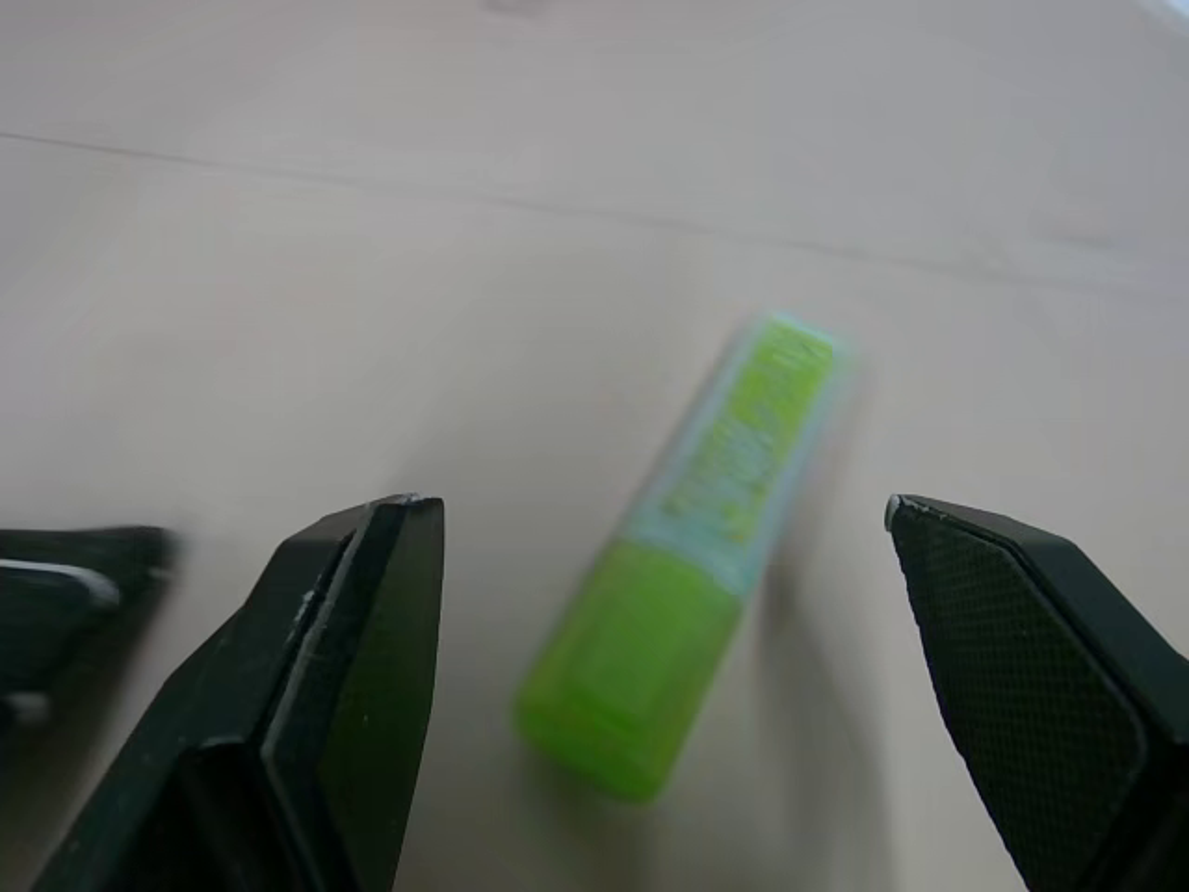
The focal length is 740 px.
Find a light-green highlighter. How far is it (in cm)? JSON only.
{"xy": [608, 701], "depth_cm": 11.0}
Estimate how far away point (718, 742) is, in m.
0.114
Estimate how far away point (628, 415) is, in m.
0.162
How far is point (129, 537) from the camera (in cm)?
12.2
